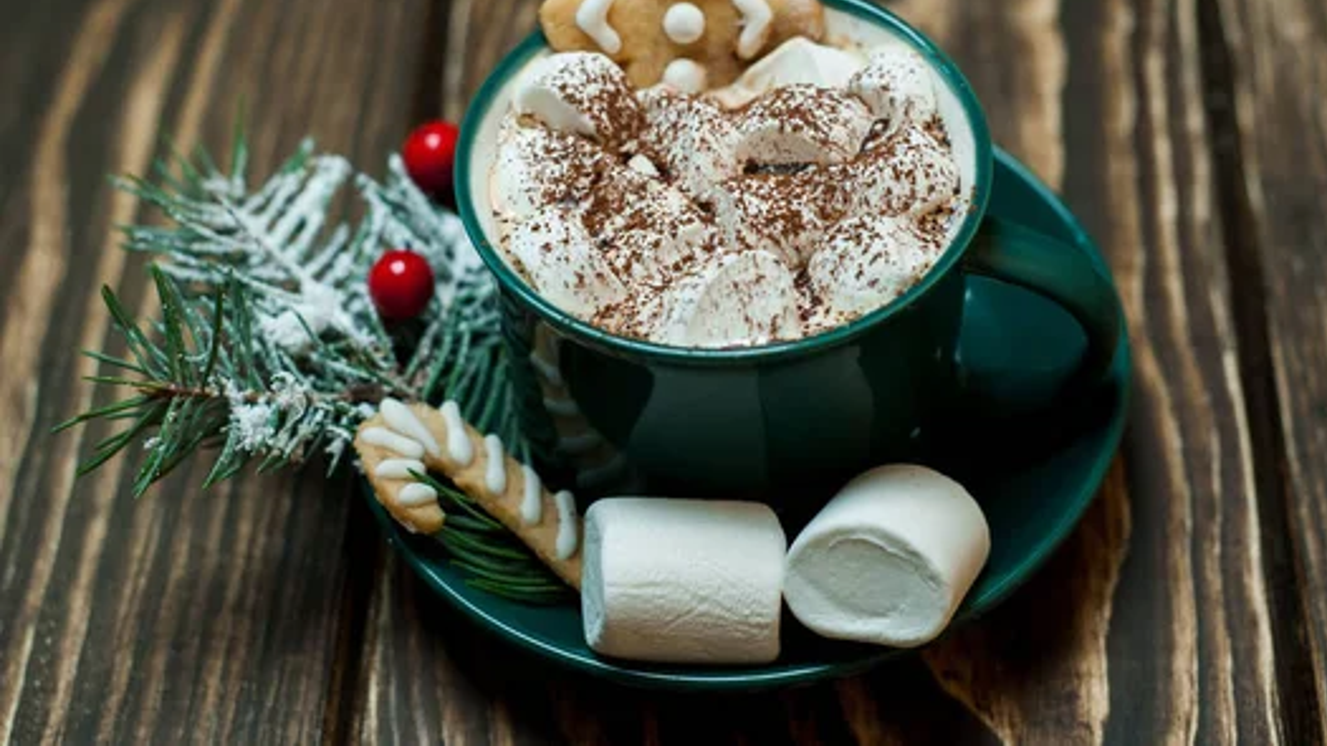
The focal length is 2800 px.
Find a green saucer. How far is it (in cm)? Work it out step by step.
Pixel: (994, 471)
Opposite edges: (554, 661), (1123, 357)
Span in pixels = sqrt((1123 - 554)**2 + (661 - 357)**2) = 645 px
True span ~ 11.8 cm
Distance = focal length * true span / span in pixels = 2800 * 11.8 / 645 = 51.2 cm
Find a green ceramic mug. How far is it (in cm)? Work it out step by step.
Pixel: (784, 380)
Opposite edges: (521, 375), (1108, 284)
Span in pixels = sqrt((1108 - 521)**2 + (375 - 284)**2) = 594 px
True span ~ 10.4 cm
Distance = focal length * true span / span in pixels = 2800 * 10.4 / 594 = 49.0 cm
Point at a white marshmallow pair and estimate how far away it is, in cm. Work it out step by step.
Pixel: (749, 567)
Opposite edges: (587, 593), (987, 547)
Span in pixels = sqrt((987 - 587)**2 + (593 - 547)**2) = 403 px
True span ~ 6.9 cm
Distance = focal length * true span / span in pixels = 2800 * 6.9 / 403 = 47.9 cm
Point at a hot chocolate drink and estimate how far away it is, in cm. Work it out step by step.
Pixel: (724, 190)
Opposite edges: (496, 206), (956, 180)
Span in pixels = sqrt((956 - 496)**2 + (206 - 180)**2) = 461 px
True span ~ 8.1 cm
Distance = focal length * true span / span in pixels = 2800 * 8.1 / 461 = 49.2 cm
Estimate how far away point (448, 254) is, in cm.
55.4
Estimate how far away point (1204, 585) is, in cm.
52.9
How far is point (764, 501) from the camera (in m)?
0.504
